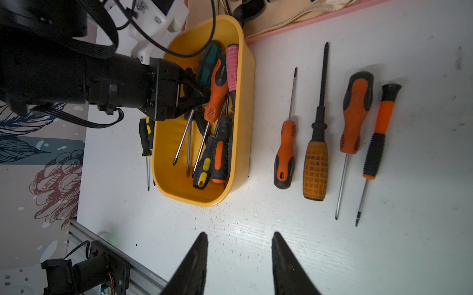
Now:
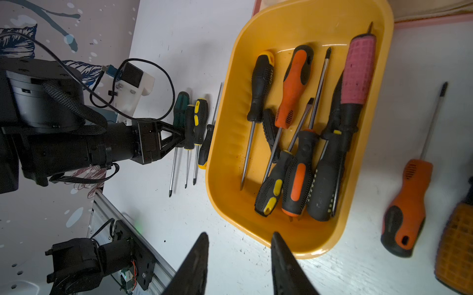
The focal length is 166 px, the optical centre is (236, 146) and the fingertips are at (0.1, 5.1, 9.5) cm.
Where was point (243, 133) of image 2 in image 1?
[182, 131]
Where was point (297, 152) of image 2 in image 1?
[218, 134]
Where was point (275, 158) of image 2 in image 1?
[204, 143]
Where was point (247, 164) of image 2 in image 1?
[191, 155]
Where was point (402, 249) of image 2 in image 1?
[281, 182]
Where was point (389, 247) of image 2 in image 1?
[277, 184]
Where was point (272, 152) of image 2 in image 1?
[203, 139]
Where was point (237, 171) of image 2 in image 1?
[184, 163]
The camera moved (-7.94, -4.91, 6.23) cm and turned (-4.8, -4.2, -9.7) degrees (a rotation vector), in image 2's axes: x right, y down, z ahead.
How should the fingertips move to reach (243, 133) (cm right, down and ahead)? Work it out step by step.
In image 1: (182, 131)
Lens distortion: small
Corrected for the turn = (182, 131) rotated by (4.8, 4.2, 9.7) degrees = (199, 109)
Parallax in x = 199 - 243 = -44 px
Pixels from centre = 199 - 236 = -37 px
Depth = (focal length * move right - pixels from centre * move ahead) / parallax = (166 * (-7.94) - (-37) * 6.23) / (-44) = (-1318.04 - (-230.51)) / (-44) = -1087.53 / (-44) = 24.7 cm
Right of the camera: about 1.0 cm
Down from the camera: about -1.7 cm
Offset = (right, down, depth) - fingertips = (1.0, -1.7, 24.7) - (0.1, 5.1, 9.5) = (0.9, -6.8, 15.2) cm
Would the fingertips close on that exact spot? no
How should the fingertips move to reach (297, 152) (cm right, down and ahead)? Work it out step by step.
In image 1: (218, 134)
Lens distortion: small
Corrected for the turn = (218, 134) rotated by (4.8, 4.2, 9.7) degrees = (234, 118)
Parallax in x = 234 - 297 = -63 px
Pixels from centre = 234 - 236 = -2 px
Depth = (focal length * move right - pixels from centre * move ahead) / parallax = (166 * (-7.94) - (-2) * 6.23) / (-63) = (-1318.04 - (-12.46)) / (-63) = -1305.58 / (-63) = 20.7 cm
Right of the camera = (x - centre x) * depth / focal length = (297 - 236) * 20.7 / 166 = 7.6 cm
Down from the camera = (y - centre y) * depth / focal length = (152 - 146) * 20.7 / 166 = 0.7 cm
Offset = (right, down, depth) - fingertips = (7.6, 0.7, 20.7) - (0.1, 5.1, 9.5) = (7.5, -4.4, 11.2) cm
Would the fingertips close on that exact spot? no
